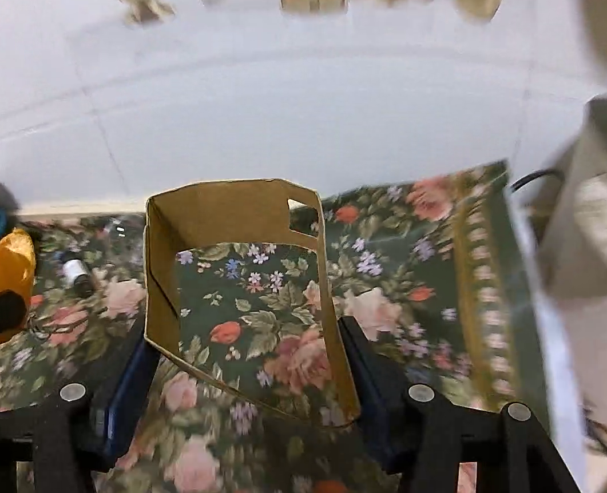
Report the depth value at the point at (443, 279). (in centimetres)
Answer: 29.9 cm
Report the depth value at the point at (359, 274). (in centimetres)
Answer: 35.2 cm
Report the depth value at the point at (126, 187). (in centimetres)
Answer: 37.1 cm
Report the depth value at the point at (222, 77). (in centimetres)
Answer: 28.7 cm
